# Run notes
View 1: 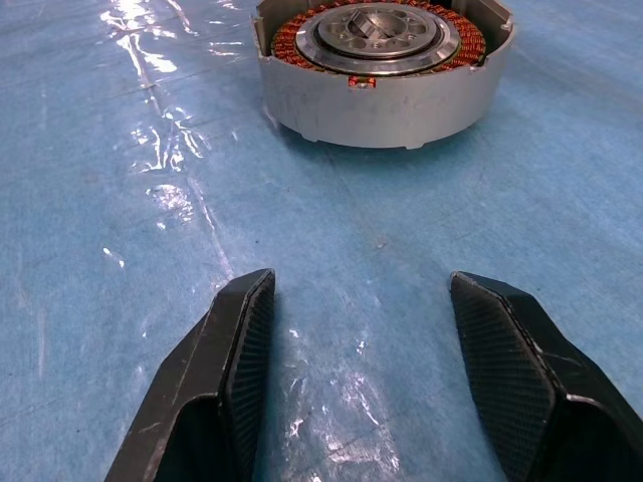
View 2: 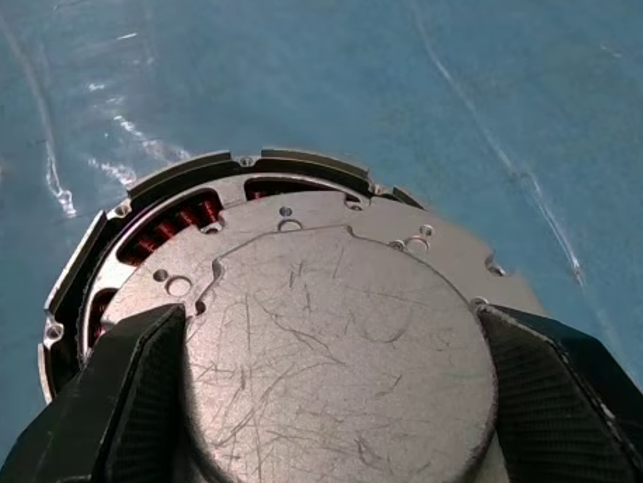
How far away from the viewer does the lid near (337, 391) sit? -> 3.4 inches.
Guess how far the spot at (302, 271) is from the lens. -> 4.0 inches.
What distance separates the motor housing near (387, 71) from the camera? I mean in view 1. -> 4.9 inches.
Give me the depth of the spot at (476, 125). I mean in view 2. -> 7.8 inches.
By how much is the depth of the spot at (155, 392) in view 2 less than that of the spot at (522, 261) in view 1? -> 1.3 inches.
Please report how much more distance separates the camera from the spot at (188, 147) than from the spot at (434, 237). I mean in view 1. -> 1.4 inches.
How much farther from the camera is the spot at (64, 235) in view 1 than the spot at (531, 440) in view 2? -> 1.8 inches.
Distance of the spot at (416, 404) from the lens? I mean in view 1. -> 3.5 inches.
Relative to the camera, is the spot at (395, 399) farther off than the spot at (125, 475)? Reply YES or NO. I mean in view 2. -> YES.
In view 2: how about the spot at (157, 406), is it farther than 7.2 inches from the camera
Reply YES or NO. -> NO.
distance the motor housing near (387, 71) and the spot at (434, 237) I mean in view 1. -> 2.1 inches.
